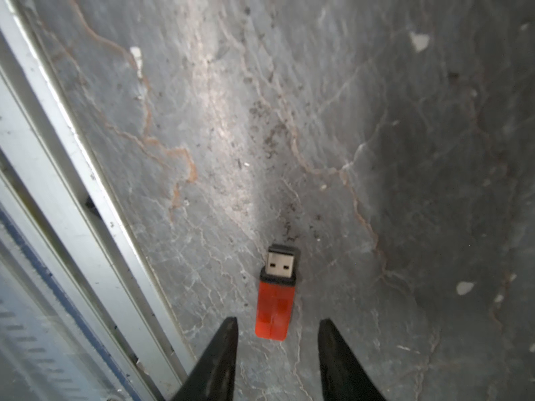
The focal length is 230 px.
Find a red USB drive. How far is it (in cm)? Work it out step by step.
Pixel: (277, 301)
Edges: (258, 289), (294, 294)
Span in the image = sqrt((294 - 258)^2 + (294 - 289)^2) = 36 px
Real span: about 1.7 cm
Depth = focal length * real span / span in the image = 230 * 1.7 / 36 = 10.9 cm
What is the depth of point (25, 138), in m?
0.095
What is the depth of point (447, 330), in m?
0.117
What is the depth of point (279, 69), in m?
0.075
